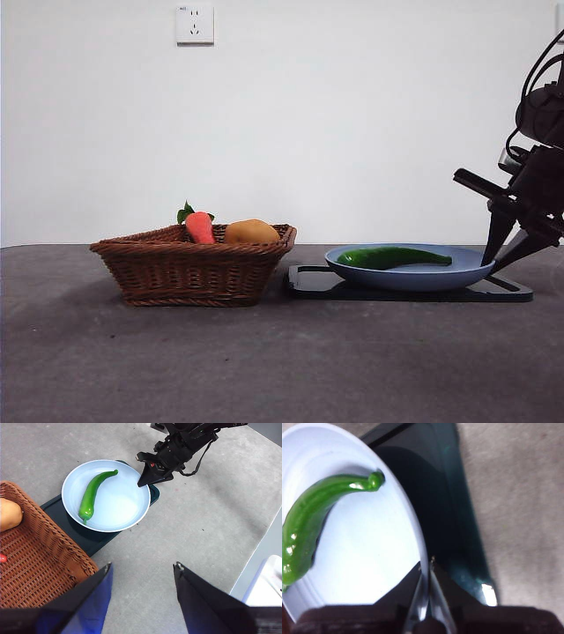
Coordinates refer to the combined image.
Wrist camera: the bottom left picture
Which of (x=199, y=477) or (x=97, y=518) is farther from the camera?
(x=199, y=477)

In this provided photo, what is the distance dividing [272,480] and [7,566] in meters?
0.738

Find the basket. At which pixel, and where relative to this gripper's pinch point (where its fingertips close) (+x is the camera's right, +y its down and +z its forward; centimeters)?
[35,568], offset (-20.2, 4.8, 24.2)

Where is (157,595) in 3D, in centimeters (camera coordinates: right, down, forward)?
(2.6, 13.5, 40.1)

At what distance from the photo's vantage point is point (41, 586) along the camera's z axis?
1.187 feet

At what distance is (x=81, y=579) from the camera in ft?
1.189

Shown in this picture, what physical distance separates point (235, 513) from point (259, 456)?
28.3 cm

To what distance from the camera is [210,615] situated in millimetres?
80

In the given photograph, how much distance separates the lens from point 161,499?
20.51 inches

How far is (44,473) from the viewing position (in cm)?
49.9

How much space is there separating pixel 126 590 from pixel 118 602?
0.093ft

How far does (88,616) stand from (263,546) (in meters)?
0.525

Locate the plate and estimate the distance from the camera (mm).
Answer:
(119, 510), 481 mm

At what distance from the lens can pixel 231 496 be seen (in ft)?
1.857

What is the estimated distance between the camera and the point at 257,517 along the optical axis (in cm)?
54.8

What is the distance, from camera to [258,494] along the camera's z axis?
0.589 m

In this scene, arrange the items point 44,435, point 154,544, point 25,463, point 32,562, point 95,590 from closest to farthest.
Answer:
point 95,590, point 32,562, point 154,544, point 25,463, point 44,435

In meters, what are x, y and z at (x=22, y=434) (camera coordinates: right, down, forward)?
(-0.332, -0.259, 0.546)
